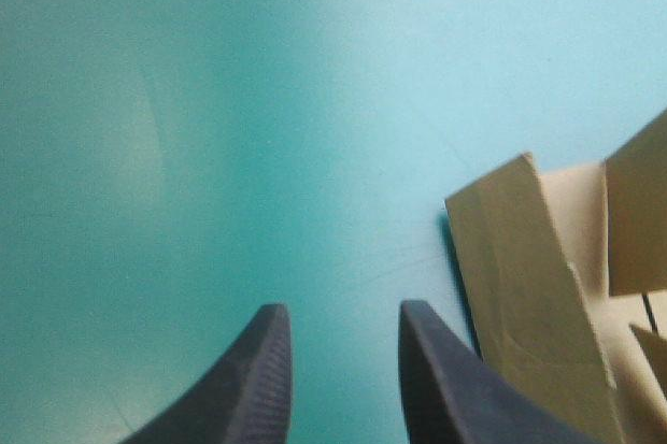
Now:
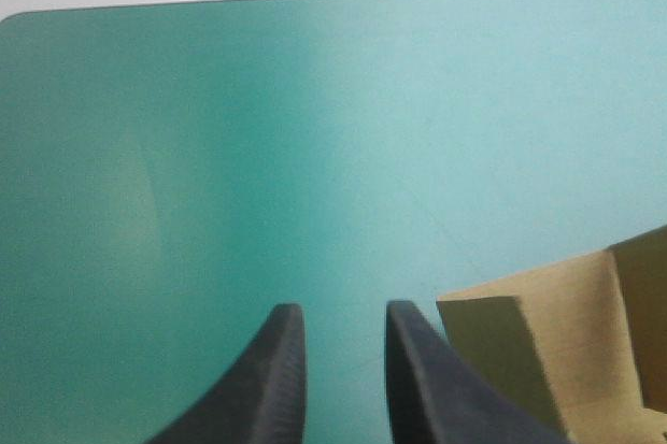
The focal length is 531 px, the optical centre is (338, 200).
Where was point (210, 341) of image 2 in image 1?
[213, 260]
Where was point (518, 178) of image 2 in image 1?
[533, 96]
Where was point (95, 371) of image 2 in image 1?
[99, 289]
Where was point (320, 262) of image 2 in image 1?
[324, 183]
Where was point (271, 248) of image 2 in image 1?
[274, 169]
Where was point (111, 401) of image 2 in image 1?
[116, 318]
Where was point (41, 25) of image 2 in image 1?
out of view
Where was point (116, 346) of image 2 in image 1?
[119, 265]
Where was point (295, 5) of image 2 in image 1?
out of view
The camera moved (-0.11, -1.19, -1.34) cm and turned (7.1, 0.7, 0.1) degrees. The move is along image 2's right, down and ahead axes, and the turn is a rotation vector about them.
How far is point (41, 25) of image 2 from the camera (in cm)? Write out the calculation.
Same point in image 1: out of view, so can't triangulate
Depth by eye ≈ 52.5 cm
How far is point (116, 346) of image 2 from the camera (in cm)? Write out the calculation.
Same point in image 1: (119, 265)
Lens distortion: small
Corrected for the turn = (119, 265) rotated by (-7.1, -0.7, -0.1) degrees = (106, 334)
Shift in y = 334 - 346 = -12 px
Pixels from centre = 334 - 200 = 134 px
Depth = (focal length * move down - pixels from centre * move ahead) / shift = (531 * (-1.19) - 134 * (-1.34)) / (-12) = (-631.89 - (-179.56)) / (-12) = -452.33 / (-12) = 37.7 cm
